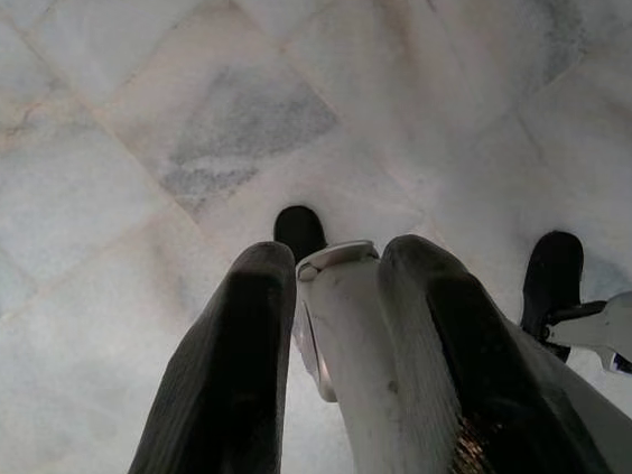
Prompt: How much distance separates the camera from pixel (x=42, y=135)?
Response: 629 mm

Prompt: How much distance separates the camera from pixel (x=263, y=25)?
Response: 629 mm

Prompt: How much distance separates the camera from pixel (x=526, y=187)?
Response: 654 mm

Prompt: How much distance separates the camera from pixel (x=479, y=71)?
Response: 644 mm

